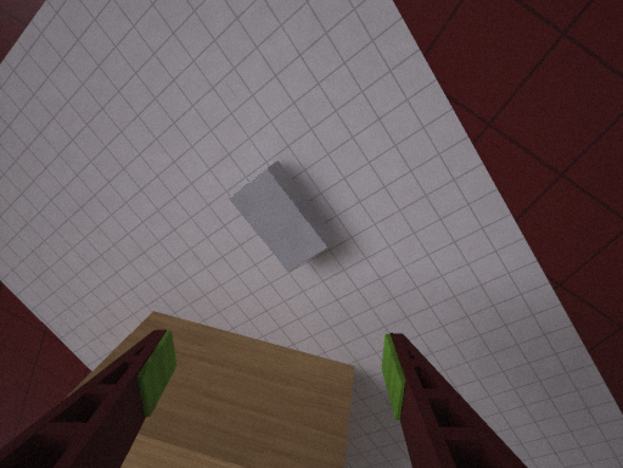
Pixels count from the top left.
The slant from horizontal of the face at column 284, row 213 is 0 degrees.
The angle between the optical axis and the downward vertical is 25 degrees.
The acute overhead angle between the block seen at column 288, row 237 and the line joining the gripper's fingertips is 51 degrees.
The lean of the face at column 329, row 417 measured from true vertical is 0 degrees.
